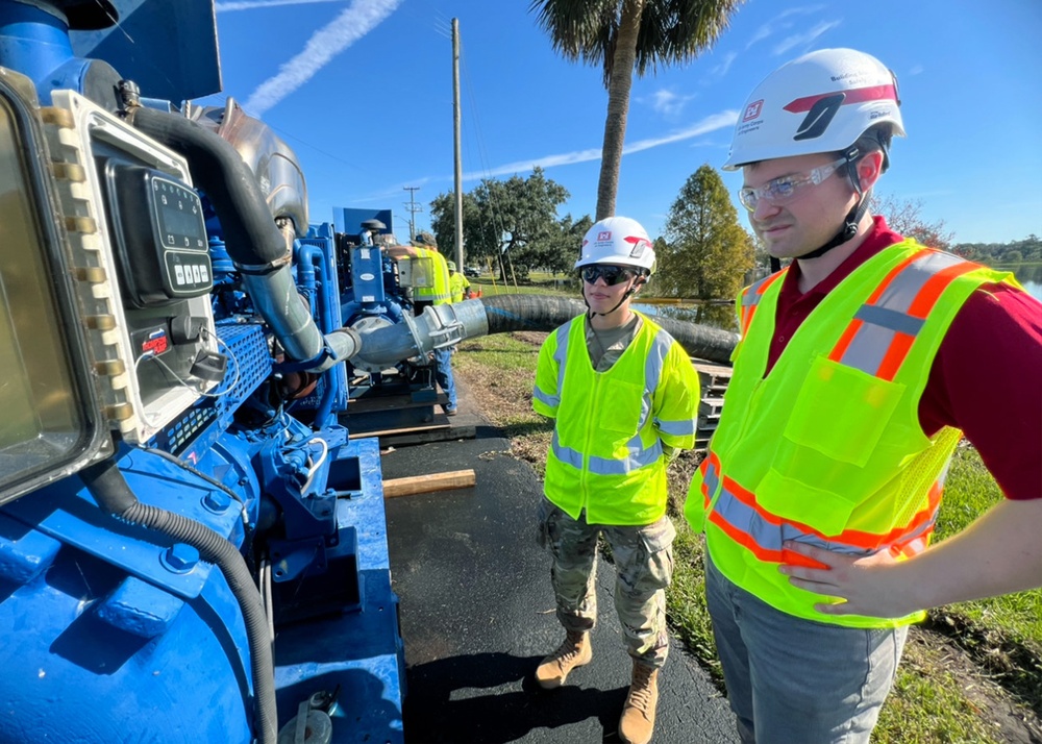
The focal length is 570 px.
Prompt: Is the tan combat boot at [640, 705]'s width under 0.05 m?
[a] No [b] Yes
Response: a

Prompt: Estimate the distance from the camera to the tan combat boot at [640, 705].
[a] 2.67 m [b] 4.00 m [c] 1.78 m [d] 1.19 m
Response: c

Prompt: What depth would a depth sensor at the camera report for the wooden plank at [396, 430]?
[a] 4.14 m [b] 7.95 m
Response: a

